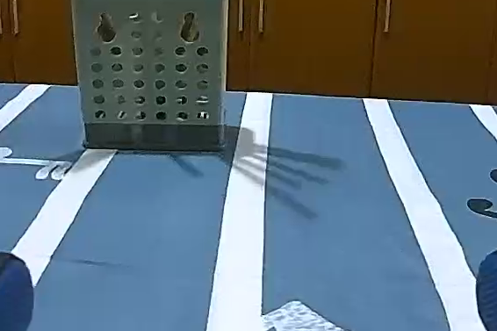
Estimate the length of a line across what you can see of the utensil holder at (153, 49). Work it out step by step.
Physical size ≈ 12.8 cm
Edge pixels: (76, 63), (226, 63)
Size in pixels = 226 - 76 = 150 px
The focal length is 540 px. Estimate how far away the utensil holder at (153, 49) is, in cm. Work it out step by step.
Depth = focal length * physical size / size in pixels = 540 * 12.8 / 150 = 46.1 cm
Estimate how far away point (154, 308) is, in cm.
27.7
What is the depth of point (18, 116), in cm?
52.9
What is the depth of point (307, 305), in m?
0.286
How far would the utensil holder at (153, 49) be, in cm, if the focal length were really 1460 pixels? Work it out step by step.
Depth = focal length * physical size / size in pixels = 1460 * 12.8 / 150 = 124.6 cm
